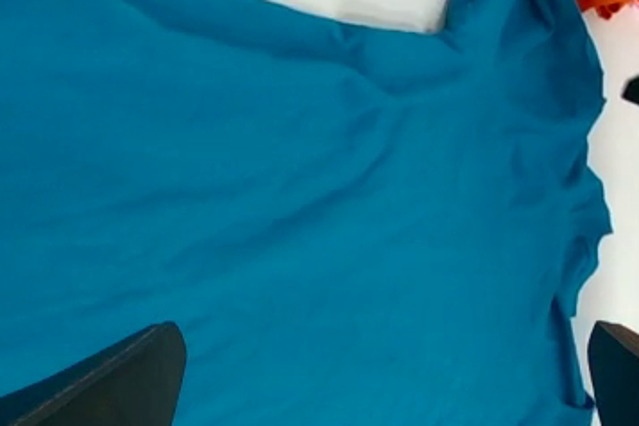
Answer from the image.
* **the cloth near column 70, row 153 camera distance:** 251 millimetres
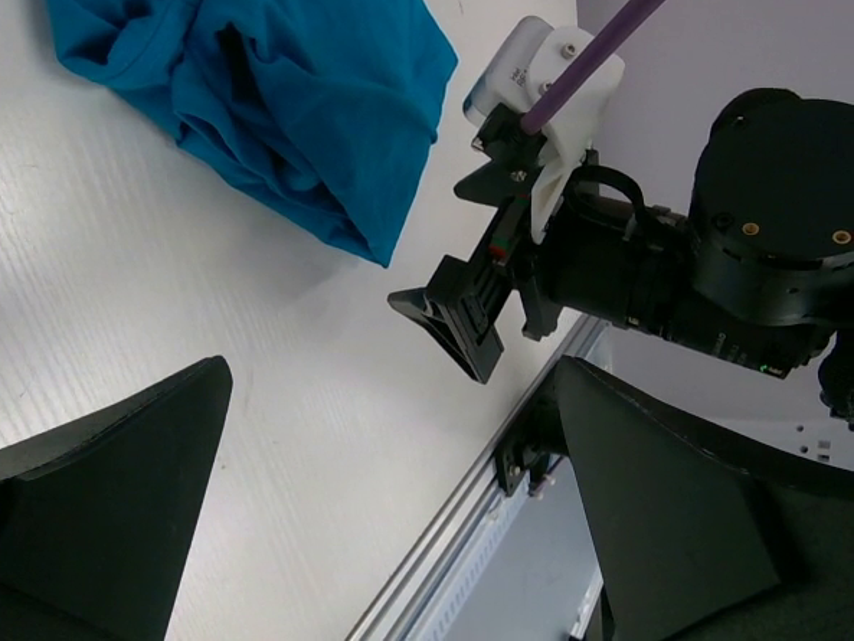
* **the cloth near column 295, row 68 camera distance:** 258 millimetres
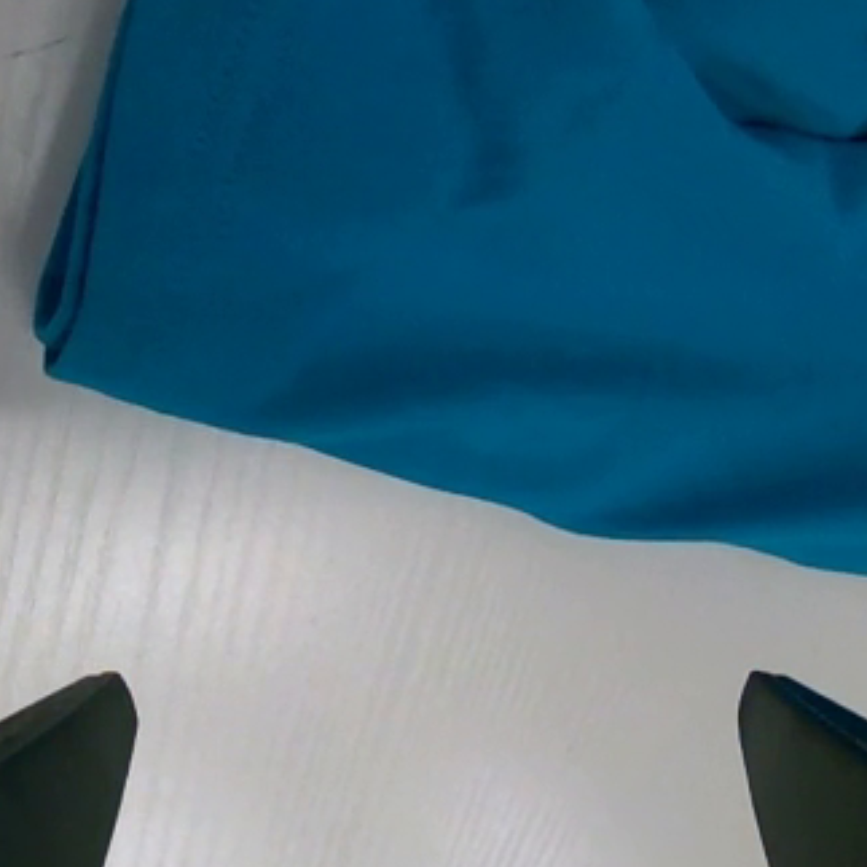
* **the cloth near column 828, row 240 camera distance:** 215 millimetres
